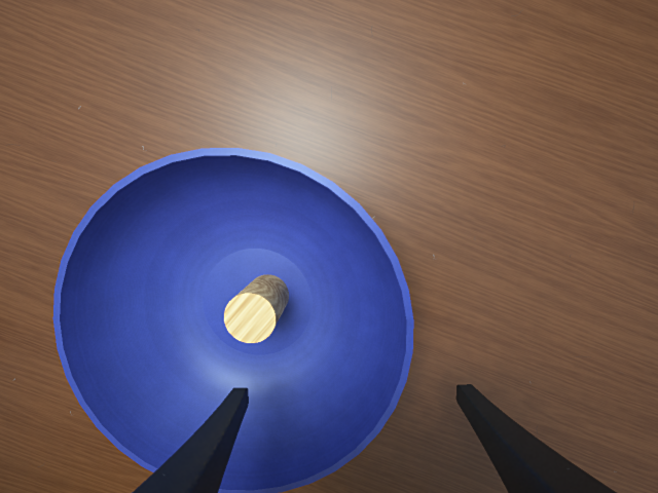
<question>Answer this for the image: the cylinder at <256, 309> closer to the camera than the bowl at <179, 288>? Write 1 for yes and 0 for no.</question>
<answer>1</answer>
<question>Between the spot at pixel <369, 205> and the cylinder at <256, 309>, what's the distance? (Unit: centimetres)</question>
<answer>I'd say 8.3 centimetres.</answer>
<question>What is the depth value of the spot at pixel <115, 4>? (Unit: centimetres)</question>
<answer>It's about 17.5 centimetres away.</answer>
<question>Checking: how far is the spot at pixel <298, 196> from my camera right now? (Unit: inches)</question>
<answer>The camera is 6.3 inches from the spot at pixel <298, 196>.</answer>
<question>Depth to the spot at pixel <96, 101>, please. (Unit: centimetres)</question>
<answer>18.2 centimetres.</answer>
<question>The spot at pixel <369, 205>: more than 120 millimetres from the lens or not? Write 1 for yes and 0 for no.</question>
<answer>1</answer>
